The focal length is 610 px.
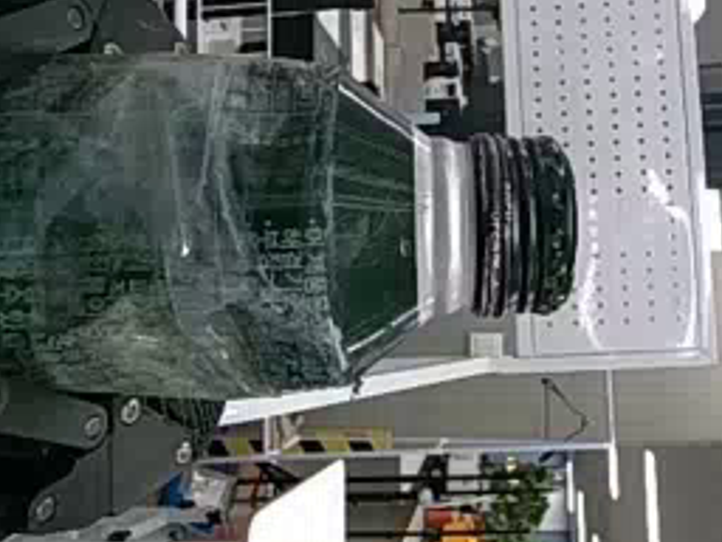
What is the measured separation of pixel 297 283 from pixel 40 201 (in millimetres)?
39

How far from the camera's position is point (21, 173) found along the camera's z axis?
0.10m

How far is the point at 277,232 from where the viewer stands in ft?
0.30

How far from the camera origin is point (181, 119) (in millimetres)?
98

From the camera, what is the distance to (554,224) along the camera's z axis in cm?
10.9

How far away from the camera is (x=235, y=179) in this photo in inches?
3.68

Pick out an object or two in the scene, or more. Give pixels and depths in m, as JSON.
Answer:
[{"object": "dark green bottle", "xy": [179, 232], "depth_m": 0.097}]

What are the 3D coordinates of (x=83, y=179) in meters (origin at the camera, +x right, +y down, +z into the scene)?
(-0.040, -0.014, 0.098)

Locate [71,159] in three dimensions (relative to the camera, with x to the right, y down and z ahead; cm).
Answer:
(-4.2, -1.7, 9.8)

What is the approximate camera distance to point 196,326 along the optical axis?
101mm

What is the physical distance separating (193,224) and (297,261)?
0.02 meters

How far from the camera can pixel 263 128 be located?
95mm

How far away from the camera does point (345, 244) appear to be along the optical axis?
9.4cm
